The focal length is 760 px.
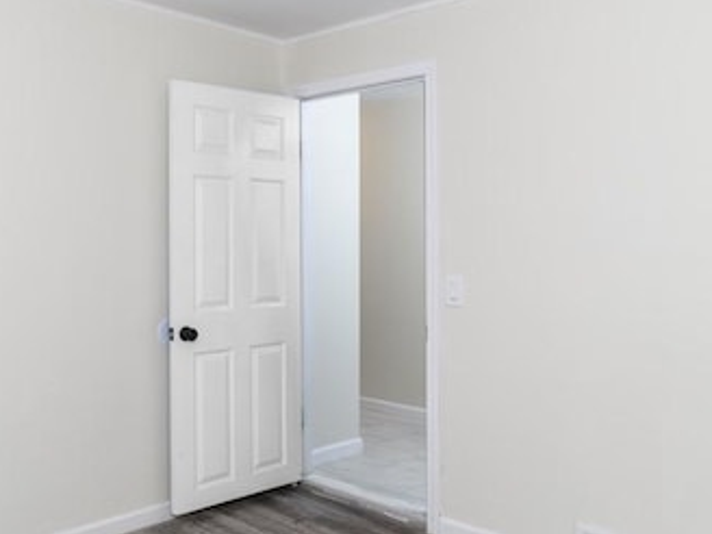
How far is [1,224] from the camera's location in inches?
116

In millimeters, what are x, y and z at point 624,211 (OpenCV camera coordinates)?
(1017, -217, 3060)

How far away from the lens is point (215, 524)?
361 centimetres

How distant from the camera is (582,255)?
317cm

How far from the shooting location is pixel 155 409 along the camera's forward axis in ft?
11.8

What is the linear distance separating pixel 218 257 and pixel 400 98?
9.26ft

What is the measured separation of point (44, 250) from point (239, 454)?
57.4 inches

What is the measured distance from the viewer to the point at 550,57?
323 centimetres

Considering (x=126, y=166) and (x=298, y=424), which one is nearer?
(x=126, y=166)

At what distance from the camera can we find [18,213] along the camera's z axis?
3.02 m

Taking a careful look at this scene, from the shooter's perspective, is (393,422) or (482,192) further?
(393,422)

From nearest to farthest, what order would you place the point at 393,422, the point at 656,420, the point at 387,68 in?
the point at 656,420 < the point at 387,68 < the point at 393,422

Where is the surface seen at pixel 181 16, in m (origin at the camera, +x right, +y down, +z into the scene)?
(-0.87, -1.25, 3.66)

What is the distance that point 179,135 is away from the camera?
351cm

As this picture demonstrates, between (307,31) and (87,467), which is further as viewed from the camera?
(307,31)

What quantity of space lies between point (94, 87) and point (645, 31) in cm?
229

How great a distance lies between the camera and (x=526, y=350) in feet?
10.9

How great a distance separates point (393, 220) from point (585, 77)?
2986mm

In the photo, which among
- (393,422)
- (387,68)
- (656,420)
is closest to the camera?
(656,420)

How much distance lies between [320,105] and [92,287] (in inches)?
74.0

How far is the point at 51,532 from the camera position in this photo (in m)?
3.17

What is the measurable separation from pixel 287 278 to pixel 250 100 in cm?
97

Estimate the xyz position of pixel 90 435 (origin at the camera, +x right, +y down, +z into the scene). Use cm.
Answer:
(-120, 76, 331)
